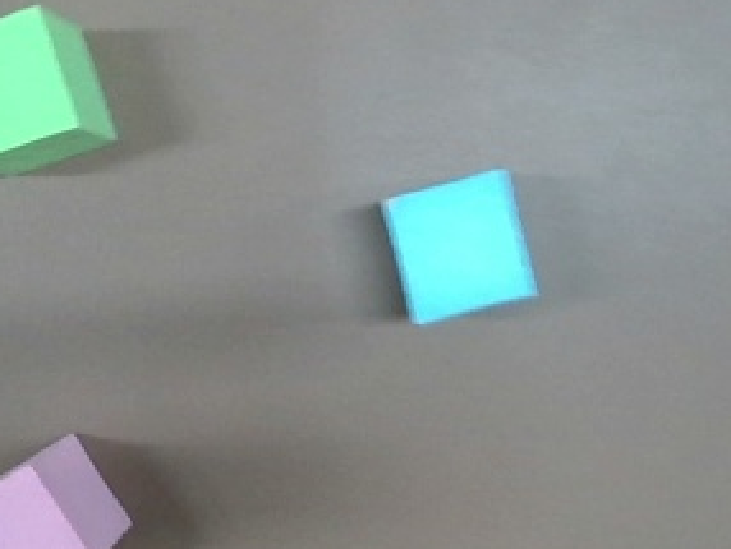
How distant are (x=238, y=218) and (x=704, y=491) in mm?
289

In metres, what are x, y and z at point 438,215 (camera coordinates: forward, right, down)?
(0.464, 0.035, -0.027)

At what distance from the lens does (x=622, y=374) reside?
1.712 ft

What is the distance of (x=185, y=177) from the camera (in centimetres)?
52.7

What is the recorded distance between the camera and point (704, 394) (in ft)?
1.706

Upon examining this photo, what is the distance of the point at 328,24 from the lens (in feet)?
1.699

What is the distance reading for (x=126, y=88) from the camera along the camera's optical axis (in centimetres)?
52.5

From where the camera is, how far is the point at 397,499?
1.744ft

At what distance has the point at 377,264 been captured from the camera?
0.525 metres

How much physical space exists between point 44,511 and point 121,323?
10.8 cm

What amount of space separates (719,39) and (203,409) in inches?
13.18

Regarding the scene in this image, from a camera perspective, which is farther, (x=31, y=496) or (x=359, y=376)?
(x=359, y=376)

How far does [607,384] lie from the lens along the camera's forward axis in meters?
0.523

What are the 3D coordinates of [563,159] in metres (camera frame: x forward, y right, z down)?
(0.517, 0.104, -0.060)

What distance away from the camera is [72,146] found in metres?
0.503

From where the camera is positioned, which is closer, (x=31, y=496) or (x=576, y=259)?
(x=31, y=496)

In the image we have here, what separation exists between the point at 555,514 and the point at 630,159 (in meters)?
0.194

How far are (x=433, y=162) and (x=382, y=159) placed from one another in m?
0.027

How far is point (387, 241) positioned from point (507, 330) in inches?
3.13

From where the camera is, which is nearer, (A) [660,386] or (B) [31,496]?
(B) [31,496]

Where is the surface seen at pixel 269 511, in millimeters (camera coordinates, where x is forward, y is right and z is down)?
(535, -51, 129)
